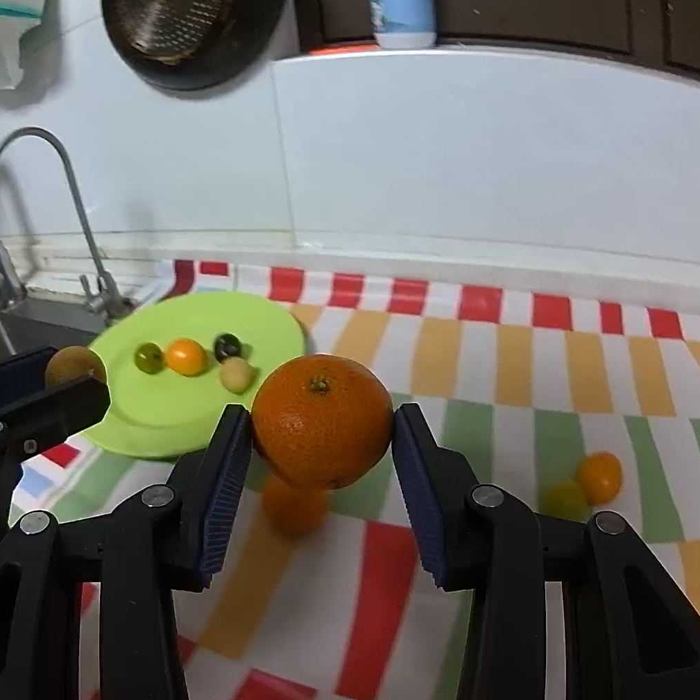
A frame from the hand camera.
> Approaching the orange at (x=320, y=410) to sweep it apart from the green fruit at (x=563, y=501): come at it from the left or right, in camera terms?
right
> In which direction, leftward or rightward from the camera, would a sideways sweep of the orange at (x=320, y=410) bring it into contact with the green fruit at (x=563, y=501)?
rightward
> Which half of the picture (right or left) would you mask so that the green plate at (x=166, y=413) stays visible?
right
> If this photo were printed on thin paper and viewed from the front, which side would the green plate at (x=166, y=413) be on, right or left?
left
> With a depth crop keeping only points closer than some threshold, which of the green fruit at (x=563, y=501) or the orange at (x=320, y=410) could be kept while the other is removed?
the orange
